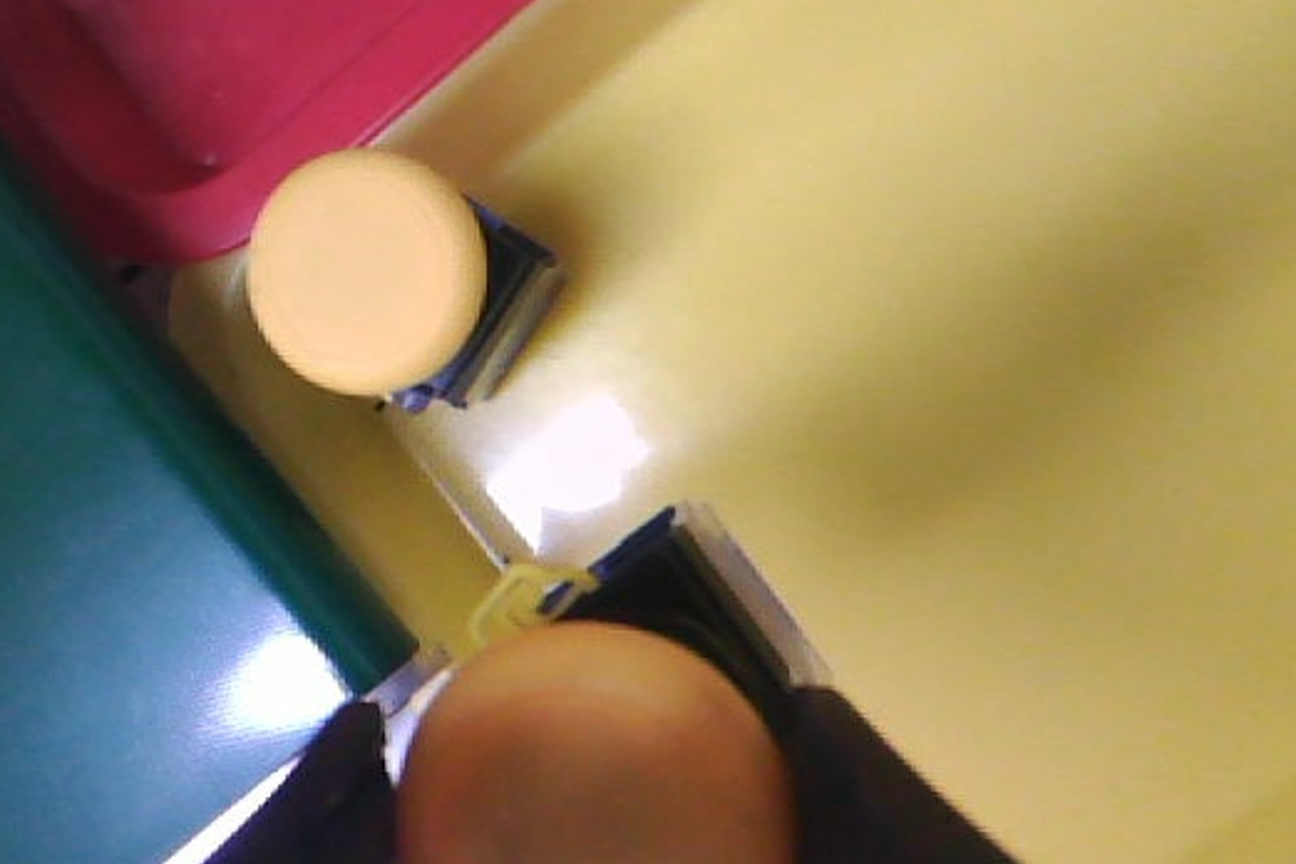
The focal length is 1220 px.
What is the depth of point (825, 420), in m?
0.259
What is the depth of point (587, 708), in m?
0.106
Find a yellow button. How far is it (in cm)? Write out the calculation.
Pixel: (366, 264)
Edge pixels: (367, 150), (367, 393)
Apparent span = 393 − 150 = 243 px
Physical span ≈ 3.8 cm
Distance from the camera = focal length × physical span / apparent span = 1220 × 3.8 / 243 = 19.1 cm
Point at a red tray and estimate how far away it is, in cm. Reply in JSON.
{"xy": [160, 103], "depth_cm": 27.4}
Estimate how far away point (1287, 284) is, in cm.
24.7
